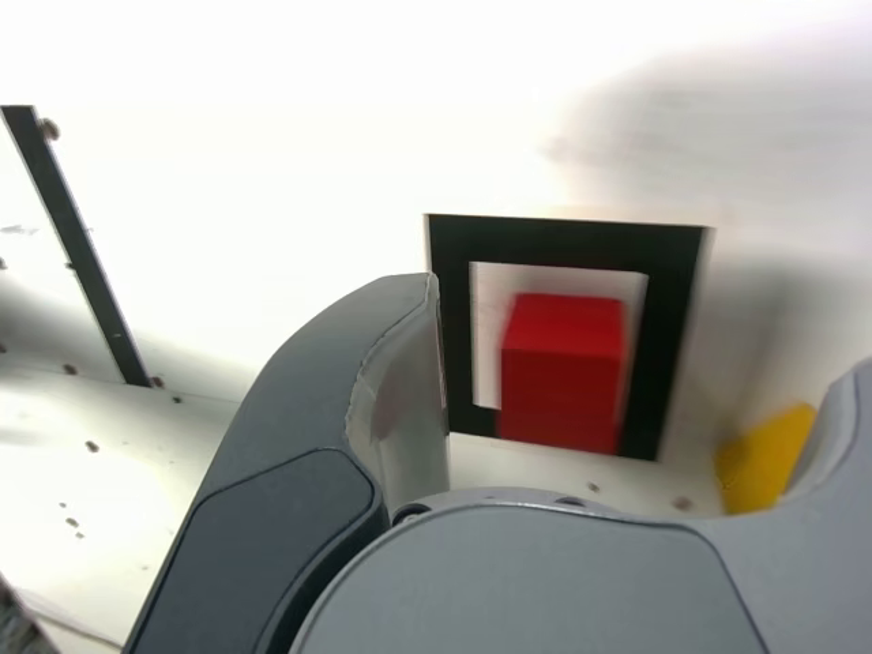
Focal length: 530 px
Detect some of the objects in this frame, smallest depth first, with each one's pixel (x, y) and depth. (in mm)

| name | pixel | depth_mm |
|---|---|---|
| red block | [563, 357] | 167 |
| yellow block | [754, 469] | 197 |

